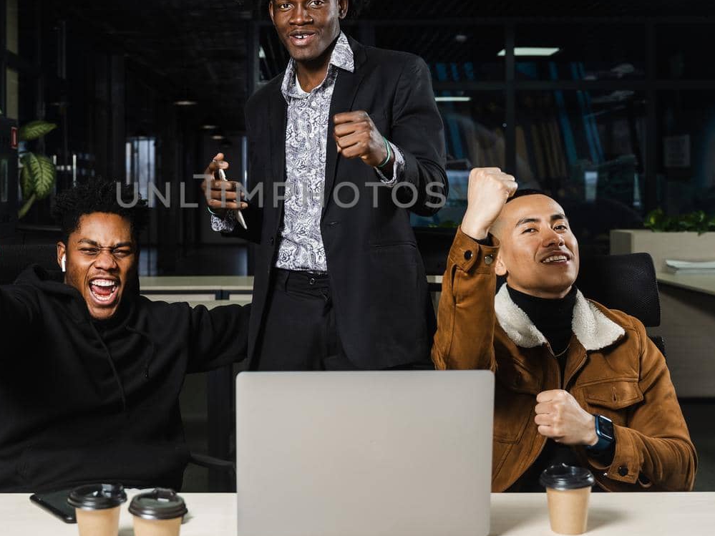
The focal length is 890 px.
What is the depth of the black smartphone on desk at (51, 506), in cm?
129.8
